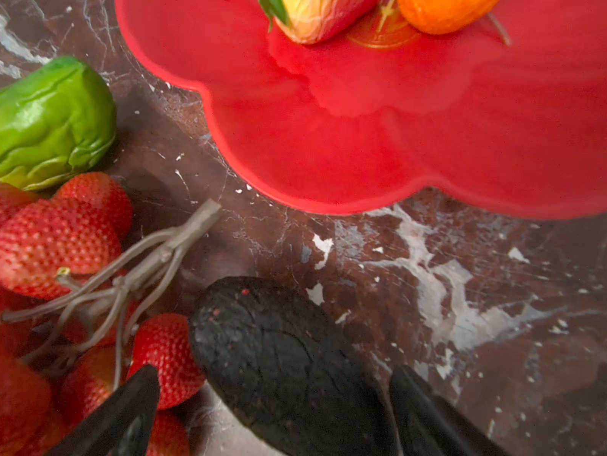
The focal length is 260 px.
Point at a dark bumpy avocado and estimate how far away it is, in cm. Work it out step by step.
Pixel: (274, 355)
Opposite edges: (238, 418), (344, 337)
Size in the image = sqrt((344 - 238)^2 + (418 - 337)^2) = 133 px
Real size: about 4.5 cm
Distance = focal length * real size / size in the image = 260 * 4.5 / 133 = 8.8 cm
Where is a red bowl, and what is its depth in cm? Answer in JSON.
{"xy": [353, 121], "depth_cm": 13.6}
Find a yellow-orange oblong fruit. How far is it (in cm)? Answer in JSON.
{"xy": [317, 18], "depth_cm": 12.0}
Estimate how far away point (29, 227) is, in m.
0.088
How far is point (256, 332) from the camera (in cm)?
8.7
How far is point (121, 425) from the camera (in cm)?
7.1
